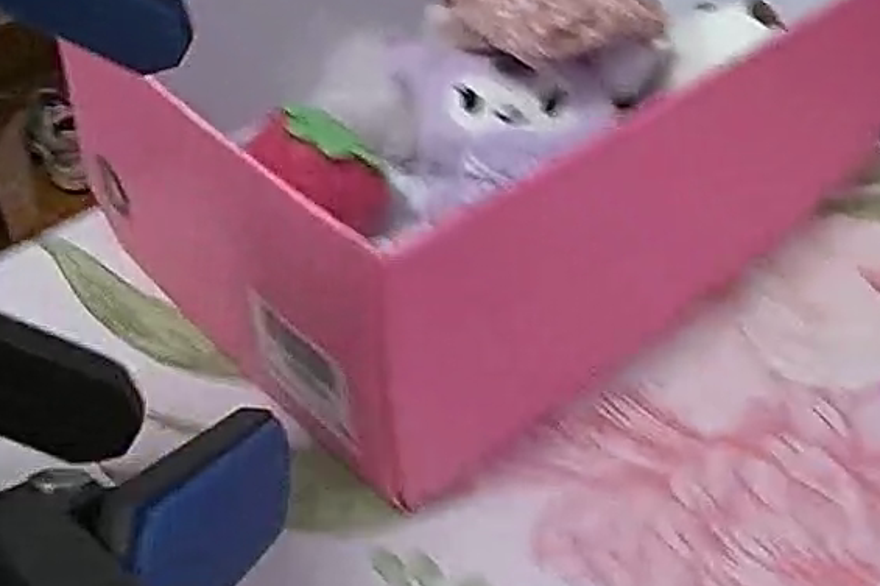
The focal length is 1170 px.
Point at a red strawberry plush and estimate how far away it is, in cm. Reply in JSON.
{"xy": [318, 158], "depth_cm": 43.8}
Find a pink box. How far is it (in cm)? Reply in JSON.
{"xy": [591, 290], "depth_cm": 36.8}
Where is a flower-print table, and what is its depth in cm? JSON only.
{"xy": [746, 540], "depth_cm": 35.0}
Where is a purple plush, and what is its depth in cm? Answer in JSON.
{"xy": [466, 103], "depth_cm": 44.5}
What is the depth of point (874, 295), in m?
0.449
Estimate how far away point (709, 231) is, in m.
0.415
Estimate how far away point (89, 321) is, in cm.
40.8
